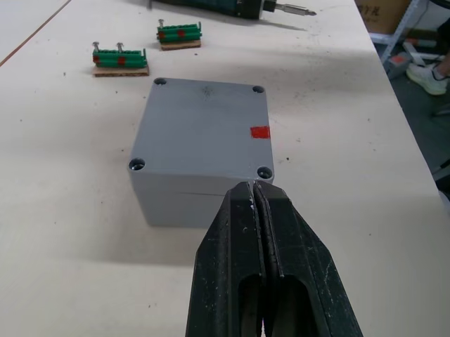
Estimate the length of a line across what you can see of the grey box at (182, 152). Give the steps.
True span ~ 6.8 cm
Opposite edges: (132, 151), (271, 155)
Span in pixels = sqrt((271 - 132)**2 + (155 - 151)**2) = 139 px
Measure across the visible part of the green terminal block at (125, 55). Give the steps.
True span ~ 4.7 cm
Opposite edges: (92, 54), (146, 56)
Span in pixels = sqrt((146 - 92)**2 + (56 - 54)**2) = 54 px
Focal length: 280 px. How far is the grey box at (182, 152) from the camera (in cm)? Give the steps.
Depth = focal length * true span / span in pixels = 280 * 6.8 / 139 = 13.7 cm
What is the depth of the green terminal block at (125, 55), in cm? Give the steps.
Depth = focal length * true span / span in pixels = 280 * 4.7 / 54 = 24.4 cm
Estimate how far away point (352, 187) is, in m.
0.205
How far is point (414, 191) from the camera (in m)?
0.209
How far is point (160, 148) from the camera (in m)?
0.136
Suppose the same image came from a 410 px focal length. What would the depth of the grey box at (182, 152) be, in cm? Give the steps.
Depth = focal length * true span / span in pixels = 410 * 6.8 / 139 = 20.1 cm
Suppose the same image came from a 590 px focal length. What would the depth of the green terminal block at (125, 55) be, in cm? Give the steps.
Depth = focal length * true span / span in pixels = 590 * 4.7 / 54 = 51.4 cm
